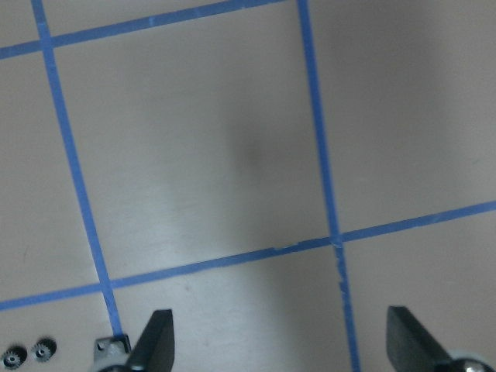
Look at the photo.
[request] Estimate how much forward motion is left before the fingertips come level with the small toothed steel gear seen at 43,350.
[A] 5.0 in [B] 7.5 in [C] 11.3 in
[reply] [B] 7.5 in
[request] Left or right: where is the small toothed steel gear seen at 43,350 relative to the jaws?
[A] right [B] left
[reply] [B] left
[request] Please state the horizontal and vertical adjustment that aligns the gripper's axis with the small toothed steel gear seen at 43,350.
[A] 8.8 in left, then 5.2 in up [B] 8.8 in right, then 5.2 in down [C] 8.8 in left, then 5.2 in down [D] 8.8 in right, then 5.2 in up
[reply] [C] 8.8 in left, then 5.2 in down
